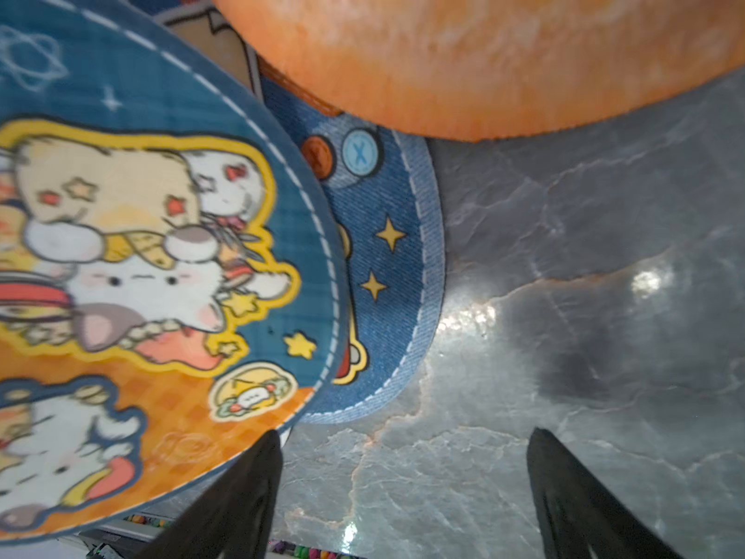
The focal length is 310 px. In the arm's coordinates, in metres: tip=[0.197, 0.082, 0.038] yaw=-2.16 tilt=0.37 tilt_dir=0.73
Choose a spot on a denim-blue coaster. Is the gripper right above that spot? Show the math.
Denim-blue coaster: at (390, 272)
Spot straight below the gripper: (430, 386)
Offset right in the image ≈ -0.015 m
Offset up in the image ≈ 0.043 m
Image right, in the arm's axes = (cos(yaw), sin(yaw)) = (cos(-2.16), sin(-2.16)) = (-0.556, -0.831)
Image up, in the arm's axes = (-sin(yaw), cos(yaw)) = (0.831, -0.556)
Move = offset right × image right + offset up × image up = -0.015 × (-0.556, -0.831) + 0.043 × (0.831, -0.556) = (0.044, -0.011) m
Goal = tip + move = (0.197, 0.082) + (0.044, -0.011) = (0.241, 0.071) m
Length of the move = √(0.044² + (-0.011)²) = 0.045 m
Lined up (within 0.02 m)? 0.045 ≥ 0.02, so no
